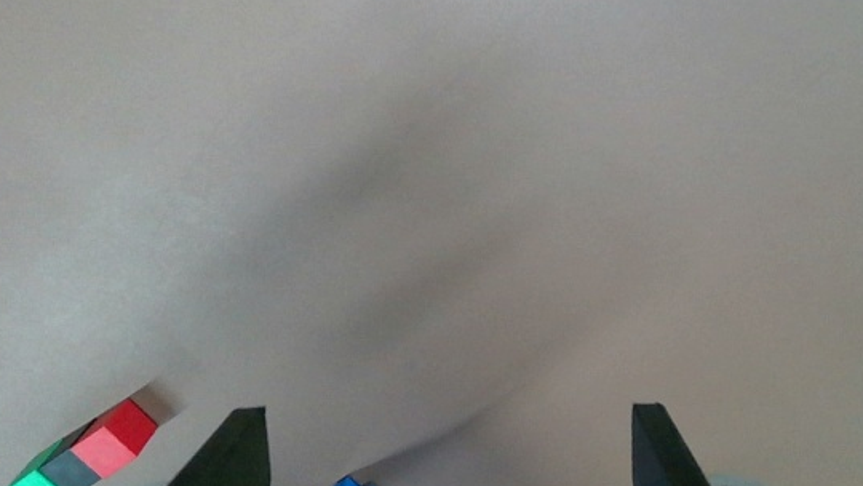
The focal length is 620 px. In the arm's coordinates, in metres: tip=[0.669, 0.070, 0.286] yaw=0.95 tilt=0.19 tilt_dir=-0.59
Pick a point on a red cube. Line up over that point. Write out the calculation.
Red cube: at (115, 438)
Where the gripper would land: (468, 150)
Gap right in the image ≈ -0.268 m
Gap up in the image ≈ -0.206 m
Image right, in the arm's axes = (cos(yaw), sin(yaw)) = (cos(0.95), sin(0.95)) = (0.582, 0.813)
Image up, in the arm's axes = (-sin(yaw), cos(yaw)) = (-0.813, 0.582)
Move = gap right × image right + gap up × image up = -0.268 × (0.582, 0.813) + (-0.206) × (-0.813, 0.582) = (0.012, -0.338) m
Target = tip + move = (0.669, 0.070) + (0.012, -0.338) = (0.681, -0.268) m
Distance to move = √(0.012² + (-0.338)²) = 0.338 m
Lined up before the move (within 0.02 m)? 0.338 ≥ 0.02, so no
